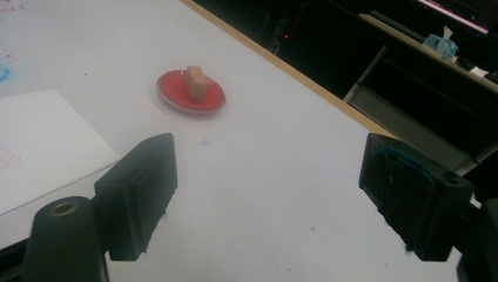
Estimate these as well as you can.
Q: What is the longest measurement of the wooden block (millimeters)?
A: 38 mm.
